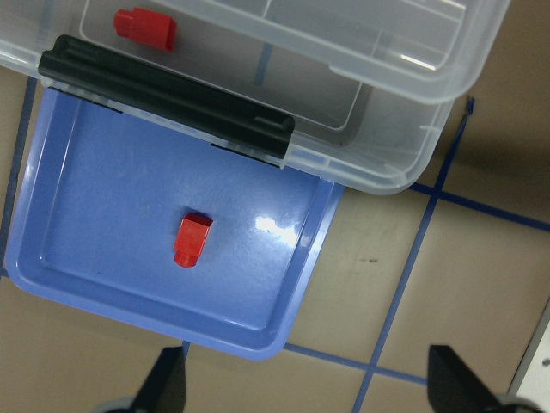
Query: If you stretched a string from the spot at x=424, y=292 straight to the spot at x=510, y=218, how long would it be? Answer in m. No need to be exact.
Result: The distance is about 0.14 m.
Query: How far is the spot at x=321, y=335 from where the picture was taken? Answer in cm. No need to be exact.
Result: Somewhere near 51 cm.
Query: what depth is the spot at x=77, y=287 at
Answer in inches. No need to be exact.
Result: Roughly 18 in from the viewpoint.
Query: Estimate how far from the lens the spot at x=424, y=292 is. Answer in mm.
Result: Depth: 500 mm.
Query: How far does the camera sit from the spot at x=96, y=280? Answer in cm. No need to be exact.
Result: Depth: 48 cm.
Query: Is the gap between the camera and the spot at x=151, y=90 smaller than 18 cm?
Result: No
